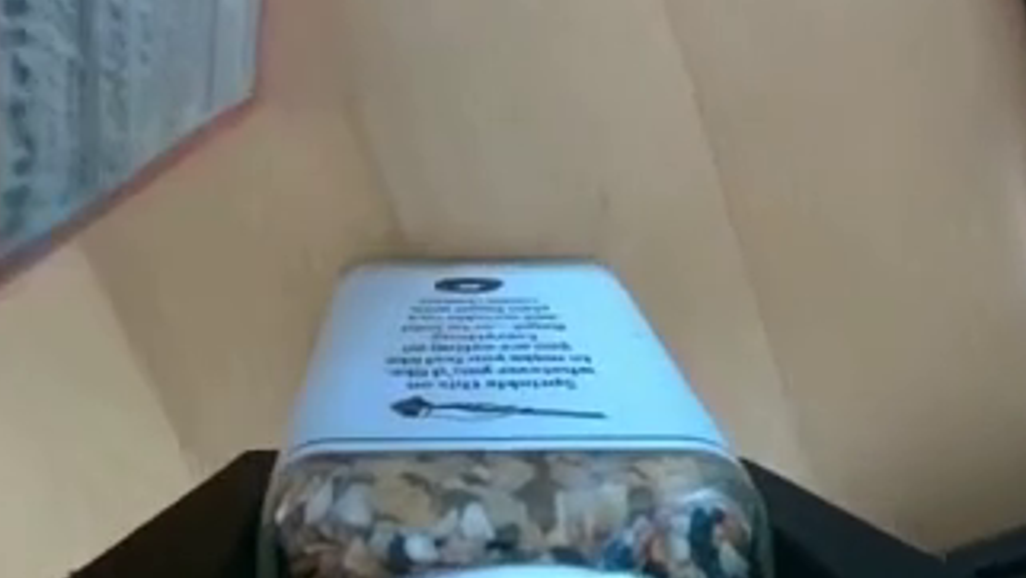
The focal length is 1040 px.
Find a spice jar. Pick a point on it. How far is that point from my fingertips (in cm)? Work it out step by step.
Where the fingertips would meet: at (489, 500), depth ≈ 11.0 cm
Spice jar: at (506, 442), depth ≈ 8.7 cm
Ahead = object depth − fingertip depth = 8.7 − 11.0 = -2.3 cm
Right of the fingertips ≈ -0.1 cm
Down from the fingertips ≈ -0.9 cm
Straight-line distance = √(ahead² + right² + down²) = √((-2.3)² + (-0.1)² + (-0.9)²) = 2.5 cm
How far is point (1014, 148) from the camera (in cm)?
15.5
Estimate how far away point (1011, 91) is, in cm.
15.3
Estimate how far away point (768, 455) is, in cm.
16.9
